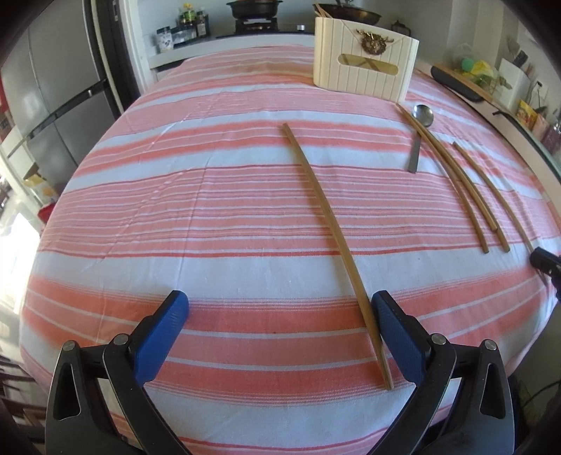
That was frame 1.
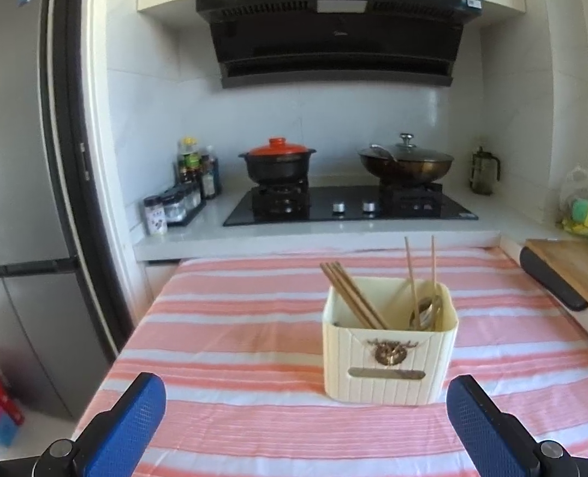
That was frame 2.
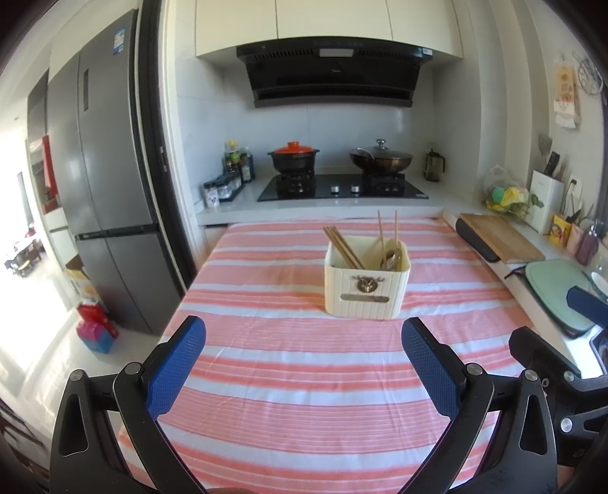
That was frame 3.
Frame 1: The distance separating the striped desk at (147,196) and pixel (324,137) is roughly 17.1 cm.
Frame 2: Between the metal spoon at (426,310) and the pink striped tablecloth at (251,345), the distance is 27.9 cm.
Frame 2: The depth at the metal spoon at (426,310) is 43.6 cm.
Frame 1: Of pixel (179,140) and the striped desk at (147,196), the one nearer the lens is the striped desk at (147,196).
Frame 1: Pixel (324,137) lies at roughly 19.5 cm from the camera.
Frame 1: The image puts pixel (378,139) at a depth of 19.8 cm.
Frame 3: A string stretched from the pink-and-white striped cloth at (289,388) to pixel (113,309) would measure 159.8 cm.
